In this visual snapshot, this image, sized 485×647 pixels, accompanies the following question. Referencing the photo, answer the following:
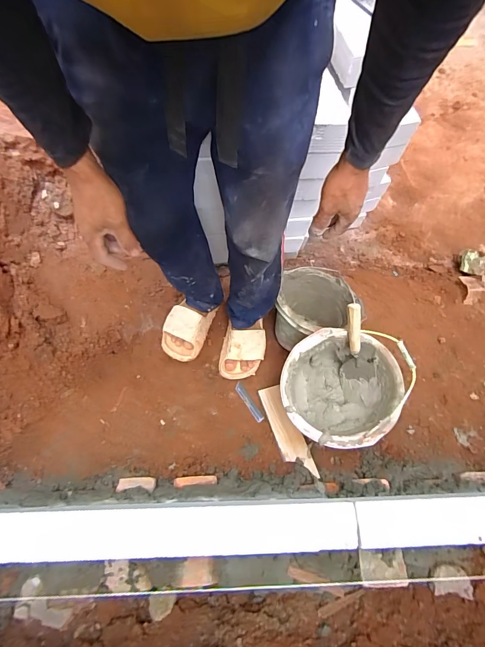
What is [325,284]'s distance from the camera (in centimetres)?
104.8

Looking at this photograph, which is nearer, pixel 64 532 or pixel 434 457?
pixel 64 532

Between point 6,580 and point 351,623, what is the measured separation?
29.40 inches

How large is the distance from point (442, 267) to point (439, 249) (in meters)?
0.089

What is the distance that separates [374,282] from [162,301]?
0.773 meters

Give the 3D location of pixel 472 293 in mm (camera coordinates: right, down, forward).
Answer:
(815, -106, 1198)

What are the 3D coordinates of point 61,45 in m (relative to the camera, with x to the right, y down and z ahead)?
(-0.223, -0.344, 0.418)

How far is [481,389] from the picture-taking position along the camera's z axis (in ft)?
3.374

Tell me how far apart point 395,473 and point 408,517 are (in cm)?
27.6

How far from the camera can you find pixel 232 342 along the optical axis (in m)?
1.002

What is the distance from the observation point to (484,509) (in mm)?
653

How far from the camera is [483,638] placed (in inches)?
28.09

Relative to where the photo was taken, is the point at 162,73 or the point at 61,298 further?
the point at 61,298

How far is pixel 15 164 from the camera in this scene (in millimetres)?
982

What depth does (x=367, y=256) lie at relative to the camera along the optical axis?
137.0 centimetres

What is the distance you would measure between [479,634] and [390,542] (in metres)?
0.379

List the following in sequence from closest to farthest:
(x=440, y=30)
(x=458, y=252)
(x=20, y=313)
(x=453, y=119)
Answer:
(x=440, y=30), (x=20, y=313), (x=458, y=252), (x=453, y=119)

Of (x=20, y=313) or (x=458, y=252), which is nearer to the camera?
(x=20, y=313)

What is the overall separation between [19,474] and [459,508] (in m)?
1.014

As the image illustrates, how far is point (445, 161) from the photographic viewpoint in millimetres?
1632

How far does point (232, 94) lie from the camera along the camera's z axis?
1.401ft

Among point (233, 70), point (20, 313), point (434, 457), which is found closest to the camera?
point (233, 70)

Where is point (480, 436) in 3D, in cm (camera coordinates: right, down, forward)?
(68.5, 32.6, 97.4)
